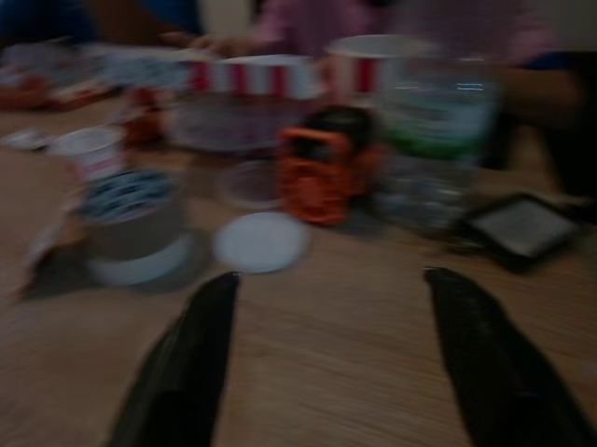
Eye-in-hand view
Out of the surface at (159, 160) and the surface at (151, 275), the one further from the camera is the surface at (159, 160).
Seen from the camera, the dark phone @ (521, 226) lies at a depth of 0.31 m.
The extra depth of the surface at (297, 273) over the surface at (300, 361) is 0.06 m.
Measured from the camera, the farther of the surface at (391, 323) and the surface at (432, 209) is the surface at (432, 209).
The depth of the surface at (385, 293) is 0.26 m.
